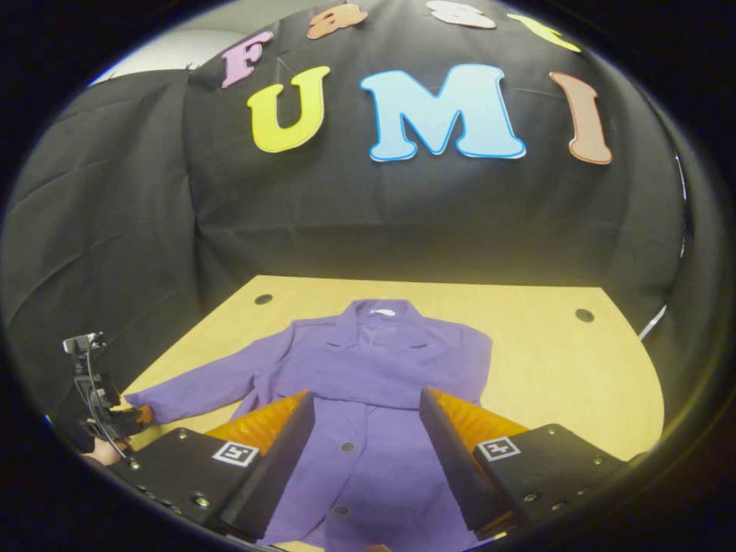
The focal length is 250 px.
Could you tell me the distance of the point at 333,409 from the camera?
29.9 centimetres

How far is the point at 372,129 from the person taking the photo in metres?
0.483

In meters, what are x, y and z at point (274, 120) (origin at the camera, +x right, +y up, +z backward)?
(-0.265, 0.510, -0.539)

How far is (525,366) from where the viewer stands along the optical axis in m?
0.336

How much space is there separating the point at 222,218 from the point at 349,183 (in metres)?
0.538

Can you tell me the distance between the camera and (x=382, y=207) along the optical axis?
0.576 m

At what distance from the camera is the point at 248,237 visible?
2.548ft

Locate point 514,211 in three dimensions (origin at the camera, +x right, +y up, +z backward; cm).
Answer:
(33.6, 17.1, -47.8)

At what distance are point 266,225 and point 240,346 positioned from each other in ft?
1.449

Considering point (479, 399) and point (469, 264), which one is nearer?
point (479, 399)

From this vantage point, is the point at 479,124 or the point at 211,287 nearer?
the point at 479,124

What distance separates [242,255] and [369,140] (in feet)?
2.105

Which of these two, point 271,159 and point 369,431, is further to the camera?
point 271,159

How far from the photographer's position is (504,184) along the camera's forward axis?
451mm

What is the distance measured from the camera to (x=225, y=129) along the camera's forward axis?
598 millimetres

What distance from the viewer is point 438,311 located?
52.9 centimetres

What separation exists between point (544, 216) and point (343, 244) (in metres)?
0.534
